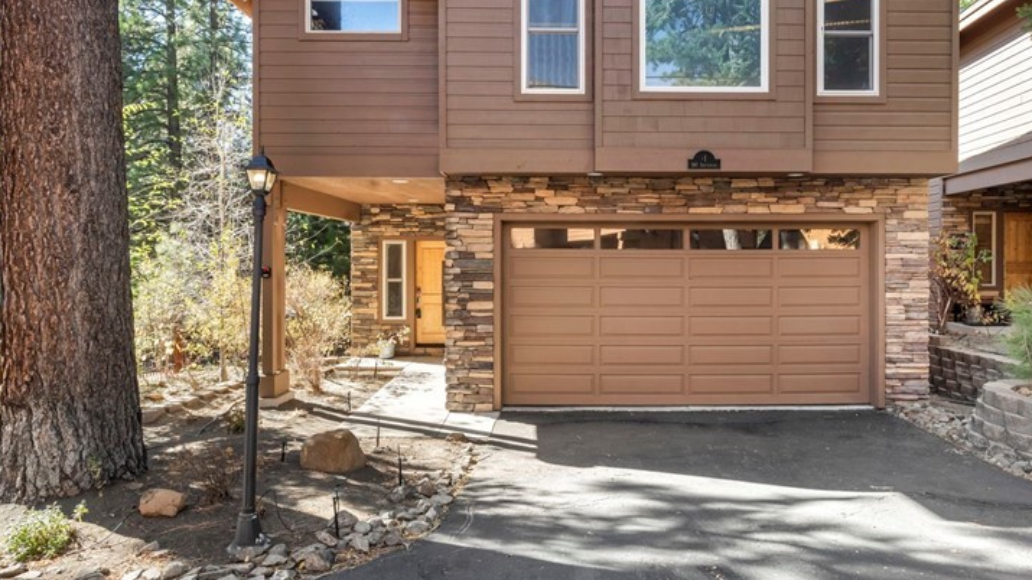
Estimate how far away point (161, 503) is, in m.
4.51
